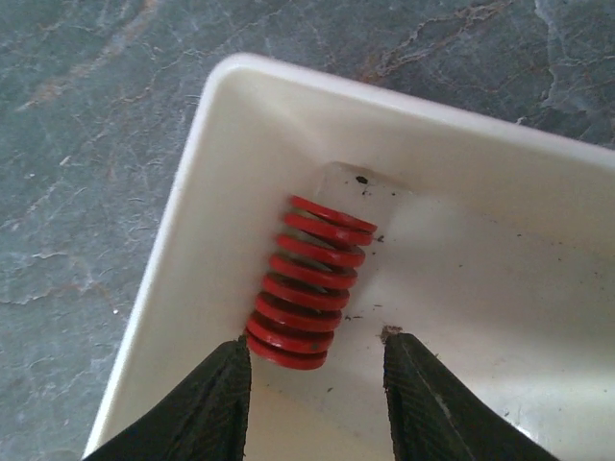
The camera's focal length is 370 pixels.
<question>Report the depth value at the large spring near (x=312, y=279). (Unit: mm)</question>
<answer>Its depth is about 113 mm.</answer>
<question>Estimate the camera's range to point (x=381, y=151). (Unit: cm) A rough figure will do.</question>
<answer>10 cm or so.</answer>
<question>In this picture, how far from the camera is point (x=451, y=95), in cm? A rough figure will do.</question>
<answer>Roughly 13 cm.</answer>
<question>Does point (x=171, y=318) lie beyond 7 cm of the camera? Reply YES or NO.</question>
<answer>YES</answer>
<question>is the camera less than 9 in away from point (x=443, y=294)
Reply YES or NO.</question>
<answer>YES</answer>
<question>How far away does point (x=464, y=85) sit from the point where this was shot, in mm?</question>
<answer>That's 129 mm.</answer>
